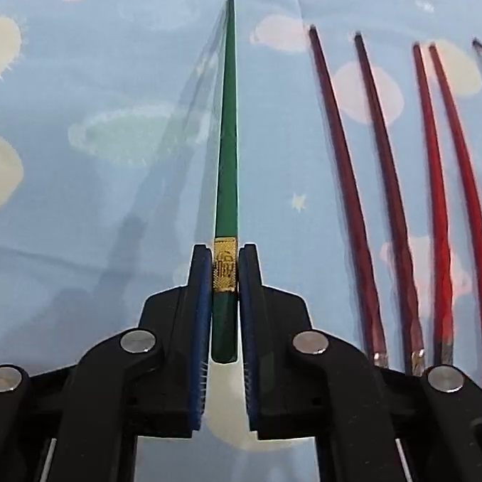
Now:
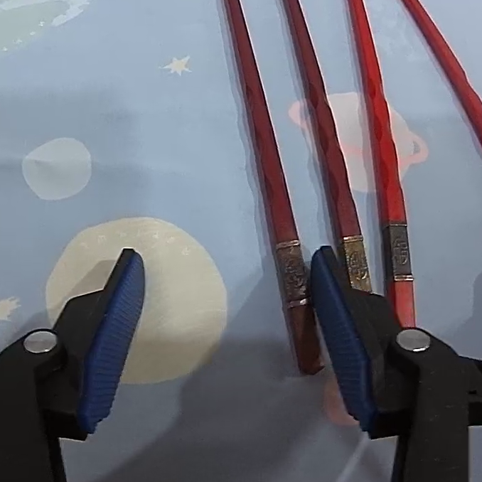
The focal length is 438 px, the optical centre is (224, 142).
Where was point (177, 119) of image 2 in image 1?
[298, 251]
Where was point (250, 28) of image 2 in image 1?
[355, 171]
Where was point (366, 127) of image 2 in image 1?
[433, 267]
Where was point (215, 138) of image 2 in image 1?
[327, 270]
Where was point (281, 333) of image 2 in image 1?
hidden
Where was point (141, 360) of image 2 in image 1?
hidden
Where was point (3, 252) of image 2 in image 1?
hidden
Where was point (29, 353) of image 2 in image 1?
on the gripper
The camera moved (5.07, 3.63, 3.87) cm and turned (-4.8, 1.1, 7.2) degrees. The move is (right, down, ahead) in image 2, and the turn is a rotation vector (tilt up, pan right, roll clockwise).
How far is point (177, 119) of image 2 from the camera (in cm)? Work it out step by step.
Same point in image 1: (298, 251)
Lens distortion: small
Without the rotation = (298, 251) rotated by (4.8, -1.1, -7.2) degrees = (299, 203)
Disparity in x = 299 - 177 = 122 px
Pixels from centre = 299 - 224 = 75 px
Depth = (focal length × move right - pixels from centre × move ahead) / disparity = (438 × 5.07 - 75 × 3.87) / 122 = (2220.66 - 290.25) / 122 = 1930.41 / 122 = 15.8 cm
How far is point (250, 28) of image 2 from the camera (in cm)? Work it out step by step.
Same point in image 1: (355, 171)
Lens distortion: small
Without the rotation = (355, 171) rotated by (4.8, -1.1, -7.2) degrees = (346, 118)
Disparity in x = 346 - 250 = 96 px
Pixels from centre = 346 - 224 = 122 px
Depth = (focal length × move right - pixels from centre × move ahead) / disparity = (438 × 5.07 - 122 × 3.87) / 96 = (2220.66 - 472.14) / 96 = 1748.52 / 96 = 18.2 cm
